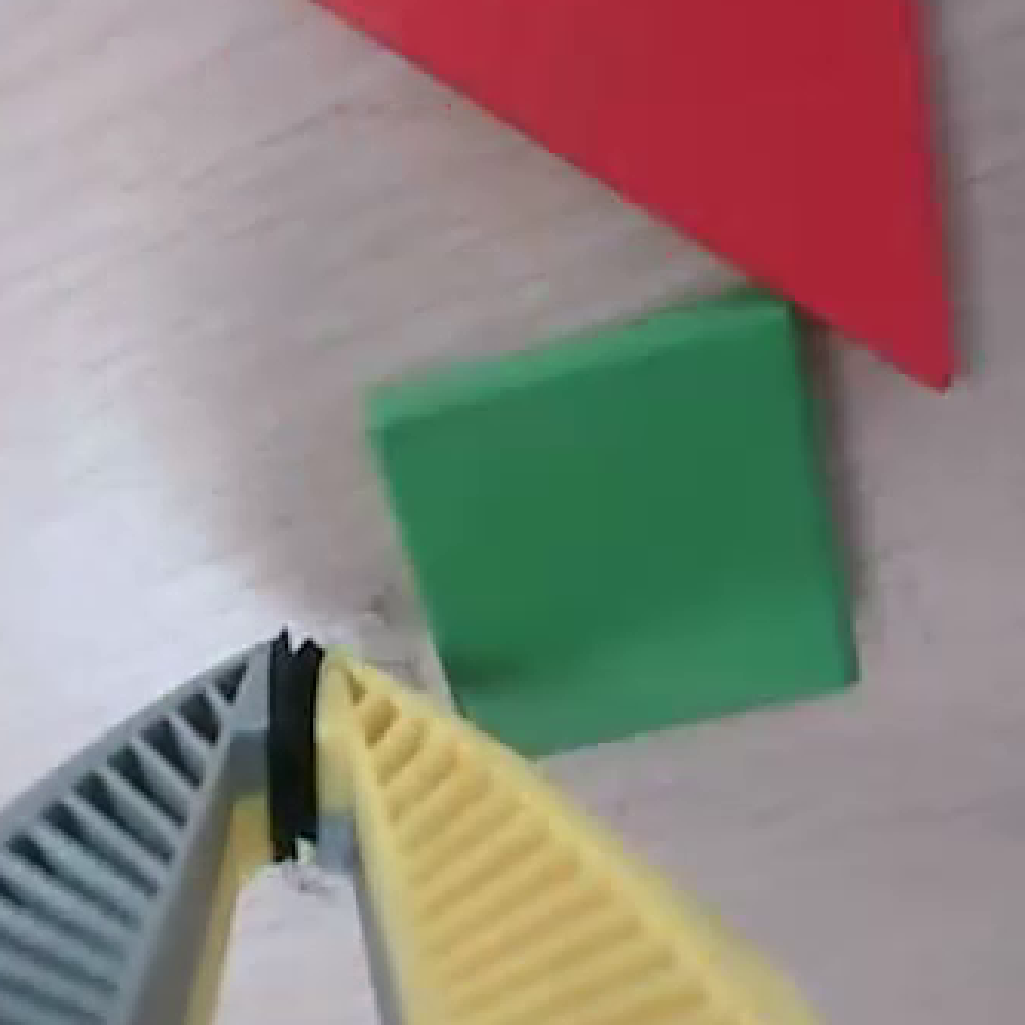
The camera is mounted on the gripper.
The breadth of the green square at x=618, y=532 is about four centimetres.
Straight-line distance, the red triangle at x=649, y=10 to the green square at x=618, y=532: four centimetres.
In camera coordinates, the red triangle at x=649, y=10 has a depth of eleven centimetres.
